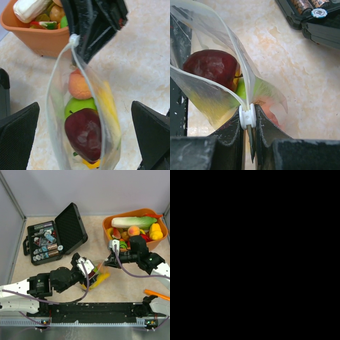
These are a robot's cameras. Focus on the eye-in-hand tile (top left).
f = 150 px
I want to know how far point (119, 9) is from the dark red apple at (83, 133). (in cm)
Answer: 17.5 cm.
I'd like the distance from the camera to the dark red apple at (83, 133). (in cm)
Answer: 22.5 cm.
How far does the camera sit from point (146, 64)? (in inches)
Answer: 18.1 in.
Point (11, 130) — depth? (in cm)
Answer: 8.9 cm.
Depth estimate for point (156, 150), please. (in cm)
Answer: 9.4 cm.
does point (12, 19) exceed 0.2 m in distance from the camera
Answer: Yep.
